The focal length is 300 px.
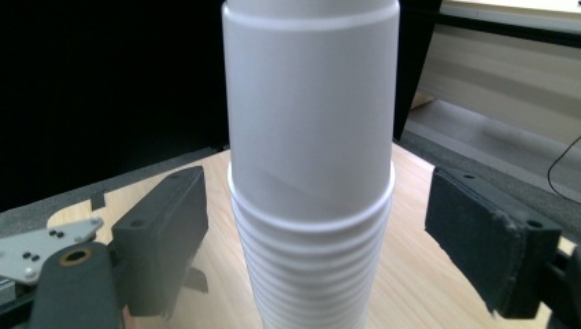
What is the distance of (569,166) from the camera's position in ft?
4.737

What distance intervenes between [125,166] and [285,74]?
1398 mm

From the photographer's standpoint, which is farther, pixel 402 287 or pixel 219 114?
pixel 219 114

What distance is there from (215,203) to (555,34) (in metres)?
1.093

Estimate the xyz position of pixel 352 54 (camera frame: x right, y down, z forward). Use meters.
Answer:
(0.020, -0.035, 0.095)

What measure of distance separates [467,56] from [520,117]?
37.9cm

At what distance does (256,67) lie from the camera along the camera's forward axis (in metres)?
0.101

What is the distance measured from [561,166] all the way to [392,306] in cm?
167.2

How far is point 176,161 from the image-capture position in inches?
64.10

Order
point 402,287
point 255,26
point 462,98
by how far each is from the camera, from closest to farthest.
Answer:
point 255,26 < point 402,287 < point 462,98

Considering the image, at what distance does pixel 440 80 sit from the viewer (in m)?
1.639

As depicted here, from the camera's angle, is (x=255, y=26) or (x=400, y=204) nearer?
(x=255, y=26)

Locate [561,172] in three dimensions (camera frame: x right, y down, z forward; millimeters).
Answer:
(1331, 40, 1451)

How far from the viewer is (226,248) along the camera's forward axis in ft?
1.344

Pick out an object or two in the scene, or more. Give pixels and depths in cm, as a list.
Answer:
- top cup (311, 108): 10.2 cm

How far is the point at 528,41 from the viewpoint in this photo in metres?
1.250

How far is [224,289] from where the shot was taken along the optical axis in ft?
1.180

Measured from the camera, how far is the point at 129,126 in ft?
3.916
